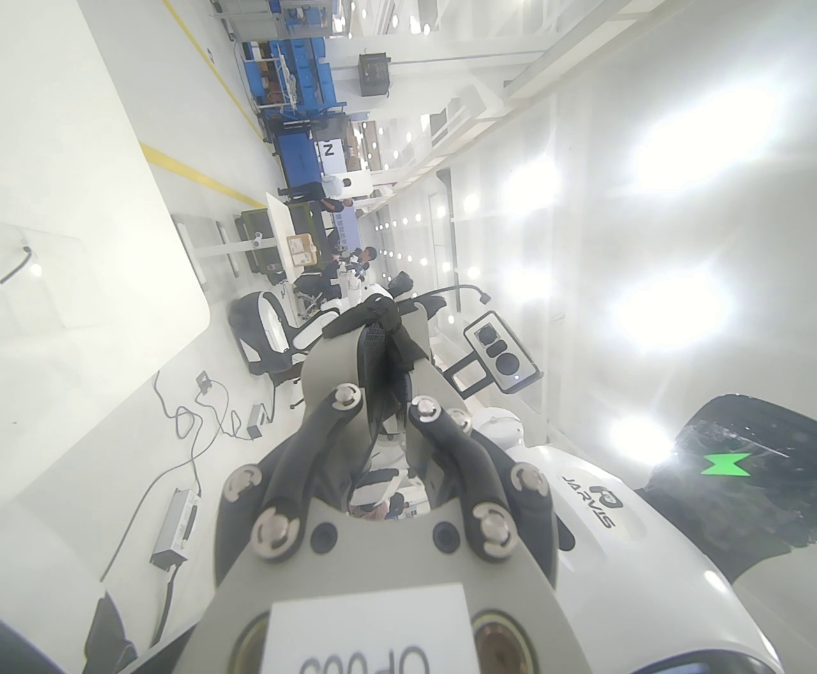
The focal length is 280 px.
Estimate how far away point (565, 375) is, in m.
4.424
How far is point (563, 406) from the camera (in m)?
4.536
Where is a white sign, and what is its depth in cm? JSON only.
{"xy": [329, 150], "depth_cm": 595.5}
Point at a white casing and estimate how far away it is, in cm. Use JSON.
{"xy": [638, 574], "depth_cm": 29.3}
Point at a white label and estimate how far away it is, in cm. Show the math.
Position in the image: (364, 628)
Edge pixels: (267, 628), (471, 628)
Apparent size = 471 - 267 = 204 px
True size: about 3.7 cm
Depth = focal length * true size / apparent size = 280 * 3.7 / 204 = 5.1 cm
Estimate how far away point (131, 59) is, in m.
1.734
